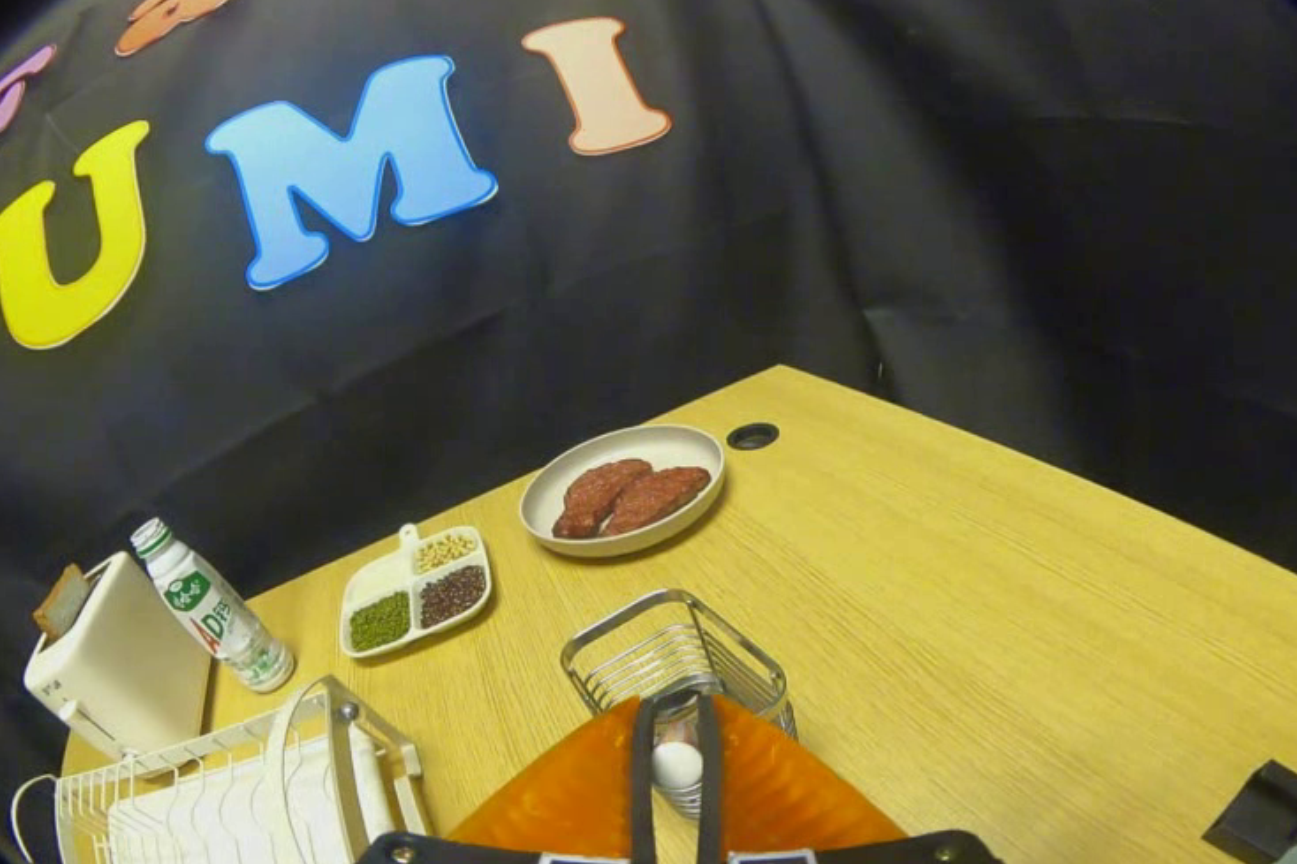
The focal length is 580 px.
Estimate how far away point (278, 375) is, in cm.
57.6
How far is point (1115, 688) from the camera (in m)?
0.22
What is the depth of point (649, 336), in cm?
81.6
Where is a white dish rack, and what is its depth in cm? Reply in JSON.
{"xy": [303, 795], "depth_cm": 26.0}
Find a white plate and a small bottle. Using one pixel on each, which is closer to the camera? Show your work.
White plate: at (663, 442), depth ~ 55.8 cm
Small bottle: at (200, 598), depth ~ 31.6 cm
Comparison: 31.6 < 55.8
Answer: small bottle
